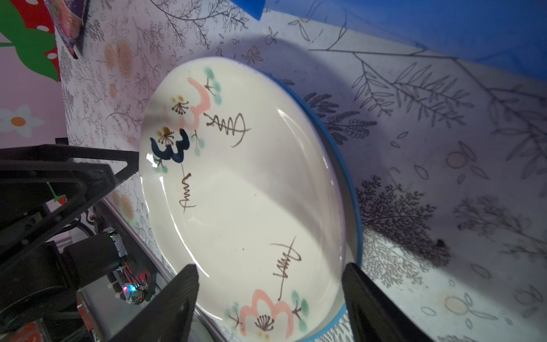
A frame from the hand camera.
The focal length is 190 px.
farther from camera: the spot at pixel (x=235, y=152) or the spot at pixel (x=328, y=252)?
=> spot at pixel (x=235, y=152)
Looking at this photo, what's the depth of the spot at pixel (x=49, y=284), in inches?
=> 9.4
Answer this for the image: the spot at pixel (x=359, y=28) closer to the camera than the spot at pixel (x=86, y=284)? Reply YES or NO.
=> YES
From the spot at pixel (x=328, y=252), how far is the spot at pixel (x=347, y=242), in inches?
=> 0.4
